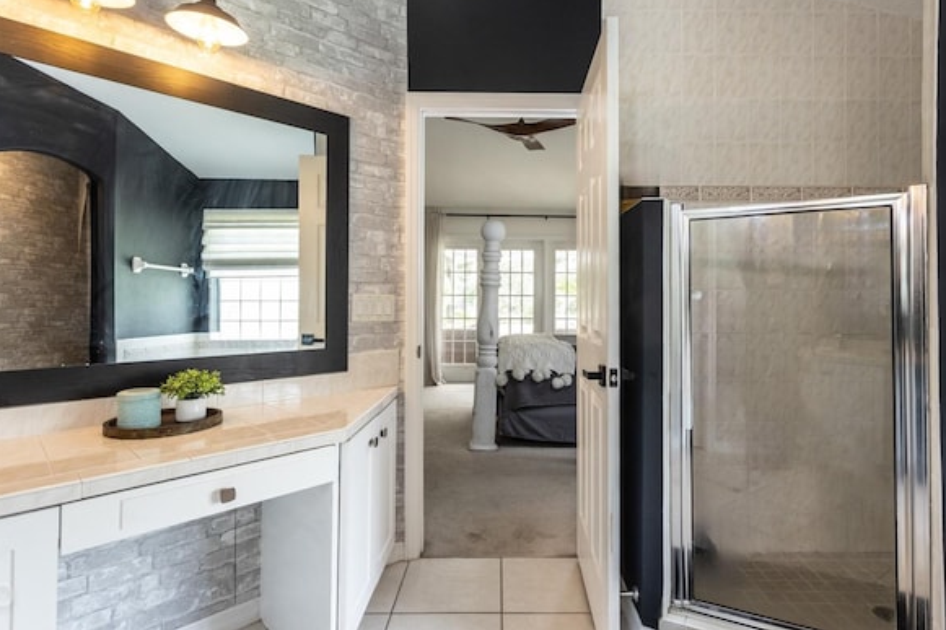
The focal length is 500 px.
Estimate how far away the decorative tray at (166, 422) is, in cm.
148.0
